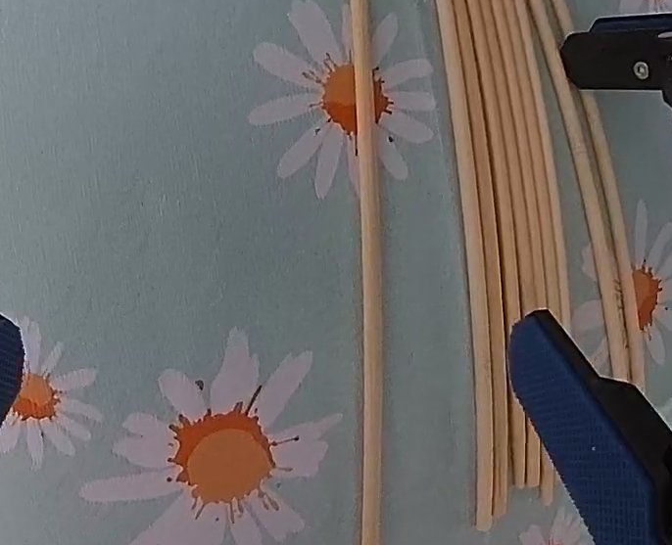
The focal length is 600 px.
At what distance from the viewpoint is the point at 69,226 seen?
138mm

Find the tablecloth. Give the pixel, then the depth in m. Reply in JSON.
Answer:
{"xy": [91, 82], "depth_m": 0.137}

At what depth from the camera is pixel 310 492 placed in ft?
0.541

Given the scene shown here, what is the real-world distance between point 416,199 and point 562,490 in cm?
12.2

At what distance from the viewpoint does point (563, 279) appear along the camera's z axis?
0.188 m

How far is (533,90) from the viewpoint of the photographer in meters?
0.182

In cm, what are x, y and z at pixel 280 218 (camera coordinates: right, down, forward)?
(-1.4, -1.4, 15.7)

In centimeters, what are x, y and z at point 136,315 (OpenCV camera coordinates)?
(-4.9, 1.2, 14.5)

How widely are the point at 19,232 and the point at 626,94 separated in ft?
0.677

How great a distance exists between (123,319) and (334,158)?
0.070 metres

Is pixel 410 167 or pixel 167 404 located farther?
pixel 410 167

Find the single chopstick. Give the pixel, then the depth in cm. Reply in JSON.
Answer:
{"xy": [366, 260], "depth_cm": 16.4}

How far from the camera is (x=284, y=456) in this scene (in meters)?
0.162

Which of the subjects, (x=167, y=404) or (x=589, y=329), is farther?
(x=589, y=329)

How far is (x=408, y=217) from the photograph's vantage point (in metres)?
0.170

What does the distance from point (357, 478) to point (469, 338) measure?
53 millimetres

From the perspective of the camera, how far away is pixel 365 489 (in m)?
0.171

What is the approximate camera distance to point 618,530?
7.6 cm

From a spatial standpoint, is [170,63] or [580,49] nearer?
[170,63]
